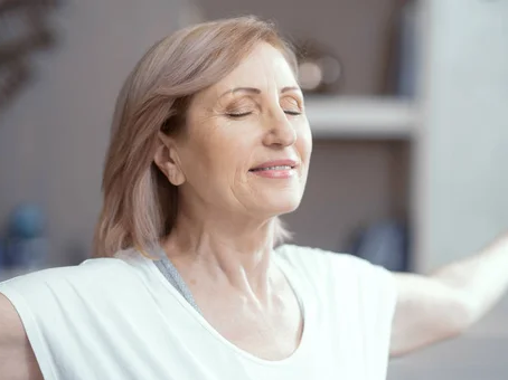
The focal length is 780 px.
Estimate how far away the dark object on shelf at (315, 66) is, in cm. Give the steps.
Edges: (312, 40), (312, 93)
True span ≈ 16.6 cm
Span in pixels = 93 - 40 = 53 px
Distance = focal length · true span / span in pixels = 780 · 16.6 / 53 = 244.3 cm
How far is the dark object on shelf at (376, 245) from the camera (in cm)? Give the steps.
Edges: (351, 245), (407, 245)
True span ≈ 17.7 cm
Span in pixels = 407 - 351 = 56 px
Distance = focal length · true span / span in pixels = 780 · 17.7 / 56 = 246.5 cm
